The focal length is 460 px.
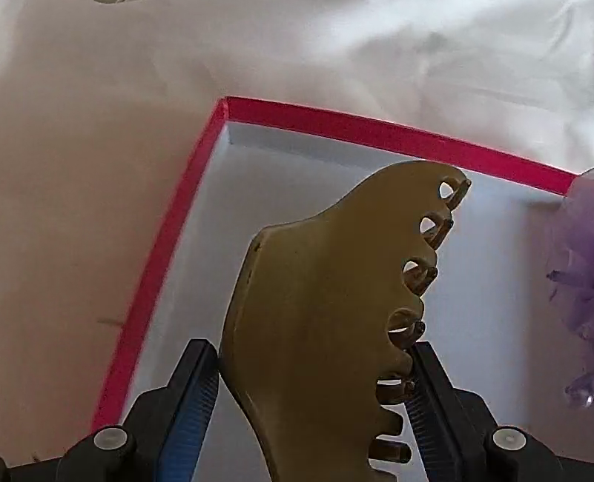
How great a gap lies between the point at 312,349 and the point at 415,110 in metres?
0.159

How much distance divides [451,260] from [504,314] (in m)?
0.032

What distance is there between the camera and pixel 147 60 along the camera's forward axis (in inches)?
8.56

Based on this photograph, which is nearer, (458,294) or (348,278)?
(348,278)

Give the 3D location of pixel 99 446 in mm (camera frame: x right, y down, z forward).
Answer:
(-37, 38, 73)

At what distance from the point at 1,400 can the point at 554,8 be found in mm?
375

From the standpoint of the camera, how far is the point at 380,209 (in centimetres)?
11.7

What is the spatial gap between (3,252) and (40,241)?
19 millimetres

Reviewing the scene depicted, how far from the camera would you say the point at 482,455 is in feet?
0.239

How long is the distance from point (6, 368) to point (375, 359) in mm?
140

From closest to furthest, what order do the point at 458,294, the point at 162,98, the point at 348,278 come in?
the point at 348,278 → the point at 458,294 → the point at 162,98

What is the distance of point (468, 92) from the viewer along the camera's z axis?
22.1cm

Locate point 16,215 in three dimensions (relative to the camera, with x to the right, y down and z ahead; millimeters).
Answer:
(-126, -11, 177)

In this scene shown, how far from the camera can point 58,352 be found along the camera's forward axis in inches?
6.00

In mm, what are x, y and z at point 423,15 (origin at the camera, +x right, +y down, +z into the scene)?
(72, -129, 231)

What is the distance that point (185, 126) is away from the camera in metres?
0.204

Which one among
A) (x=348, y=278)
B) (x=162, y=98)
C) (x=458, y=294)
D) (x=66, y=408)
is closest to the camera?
(x=348, y=278)

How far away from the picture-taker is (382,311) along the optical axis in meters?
0.104

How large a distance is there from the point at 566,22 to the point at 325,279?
0.898 feet

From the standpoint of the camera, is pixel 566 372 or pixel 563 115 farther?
pixel 563 115

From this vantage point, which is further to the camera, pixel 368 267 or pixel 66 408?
pixel 66 408

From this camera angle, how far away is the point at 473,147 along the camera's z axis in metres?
0.185

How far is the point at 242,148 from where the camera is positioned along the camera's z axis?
0.198 m
